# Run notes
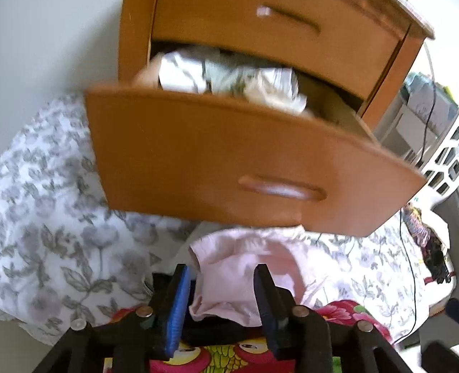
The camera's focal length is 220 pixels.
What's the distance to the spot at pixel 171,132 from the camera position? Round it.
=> Roughly 17 cm.
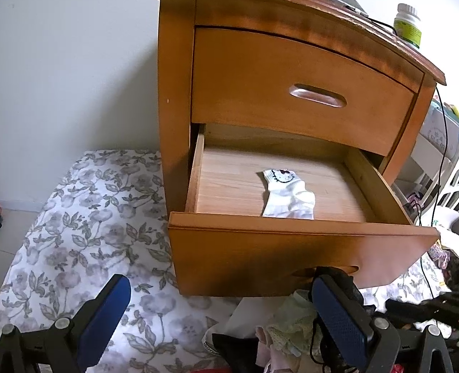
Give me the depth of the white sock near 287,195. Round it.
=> Roughly 36 cm.
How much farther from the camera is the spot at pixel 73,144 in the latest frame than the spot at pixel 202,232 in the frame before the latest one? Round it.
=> 39 cm.
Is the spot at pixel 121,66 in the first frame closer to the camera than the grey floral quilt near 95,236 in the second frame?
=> Yep.
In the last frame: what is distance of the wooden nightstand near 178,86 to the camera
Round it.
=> Roughly 28 cm.
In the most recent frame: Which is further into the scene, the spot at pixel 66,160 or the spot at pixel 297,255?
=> The spot at pixel 66,160.
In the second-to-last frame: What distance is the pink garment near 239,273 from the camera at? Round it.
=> Roughly 20 cm.
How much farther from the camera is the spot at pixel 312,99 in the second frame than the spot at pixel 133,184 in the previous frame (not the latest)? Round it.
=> 9 cm.
